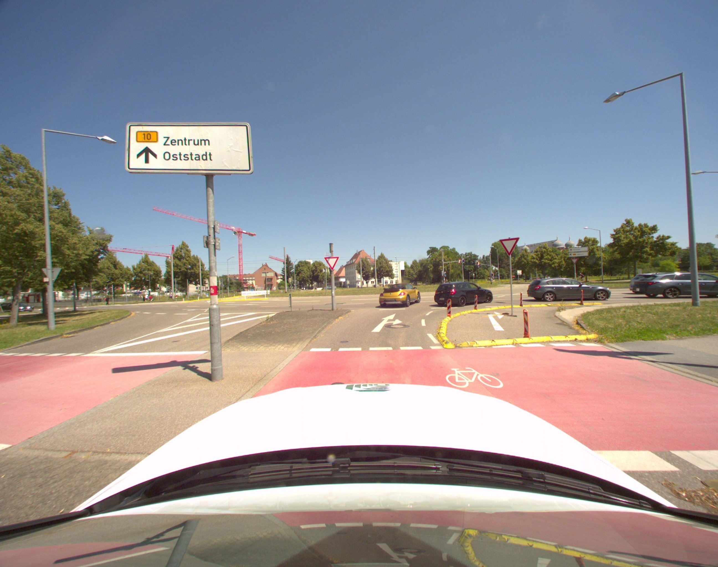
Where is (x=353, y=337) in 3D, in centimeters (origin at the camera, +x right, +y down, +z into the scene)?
(-28, 154, 748)

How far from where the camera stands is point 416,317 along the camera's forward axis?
11086 millimetres

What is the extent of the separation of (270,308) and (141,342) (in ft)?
34.9

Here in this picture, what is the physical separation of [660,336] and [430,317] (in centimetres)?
640

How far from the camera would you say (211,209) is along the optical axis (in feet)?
14.6

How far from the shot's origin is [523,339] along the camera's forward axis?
21.4 ft

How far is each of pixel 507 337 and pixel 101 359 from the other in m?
9.97

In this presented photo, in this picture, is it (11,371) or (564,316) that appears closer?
(11,371)

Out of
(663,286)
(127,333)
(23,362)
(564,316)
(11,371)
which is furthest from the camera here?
(663,286)

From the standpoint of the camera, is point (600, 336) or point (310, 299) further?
point (310, 299)

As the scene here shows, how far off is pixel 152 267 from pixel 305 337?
279 ft

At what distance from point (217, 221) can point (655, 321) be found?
472 inches

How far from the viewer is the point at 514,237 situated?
436 inches

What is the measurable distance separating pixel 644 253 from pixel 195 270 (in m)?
91.2

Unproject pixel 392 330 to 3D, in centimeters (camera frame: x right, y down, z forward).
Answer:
(89, 152, 842)

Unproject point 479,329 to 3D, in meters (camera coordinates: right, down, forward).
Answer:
(3.47, 1.42, 8.09)

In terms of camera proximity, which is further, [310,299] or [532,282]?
[310,299]

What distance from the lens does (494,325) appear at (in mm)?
8777

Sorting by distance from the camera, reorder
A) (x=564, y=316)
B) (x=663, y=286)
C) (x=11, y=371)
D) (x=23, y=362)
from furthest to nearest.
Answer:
(x=663, y=286) → (x=564, y=316) → (x=23, y=362) → (x=11, y=371)

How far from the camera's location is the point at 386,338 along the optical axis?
23.6ft

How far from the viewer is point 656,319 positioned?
8.57 m

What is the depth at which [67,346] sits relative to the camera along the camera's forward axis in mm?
8993

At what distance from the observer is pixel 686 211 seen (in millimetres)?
10971
